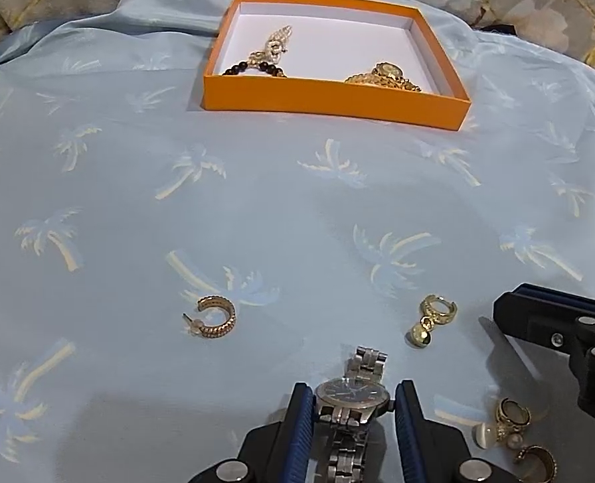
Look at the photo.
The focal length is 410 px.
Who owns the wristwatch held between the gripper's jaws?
The photo doesn't show who owns the watch.
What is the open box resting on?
The open box is resting on a cloth with a palm tree pattern.
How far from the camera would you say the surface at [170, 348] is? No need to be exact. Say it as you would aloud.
one hundred forty-four millimetres
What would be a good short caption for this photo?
Robot gripper sorting jewelry on a bed
